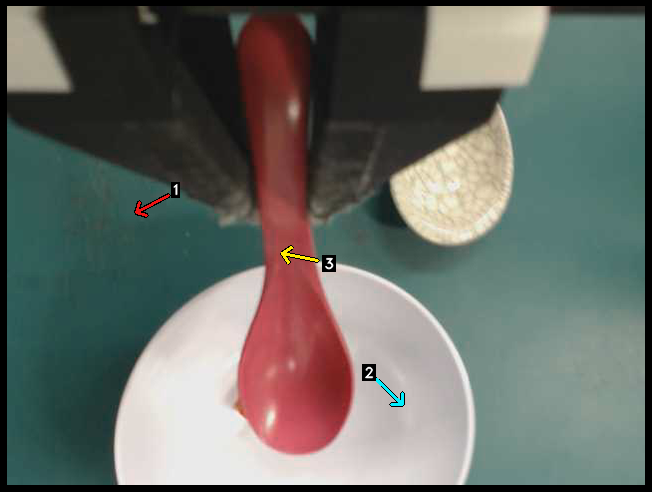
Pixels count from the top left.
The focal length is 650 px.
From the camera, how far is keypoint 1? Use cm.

31.8

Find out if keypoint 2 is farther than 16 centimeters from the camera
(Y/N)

Y

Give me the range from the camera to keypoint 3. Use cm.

15.6

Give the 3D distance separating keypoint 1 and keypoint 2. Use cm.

16.2

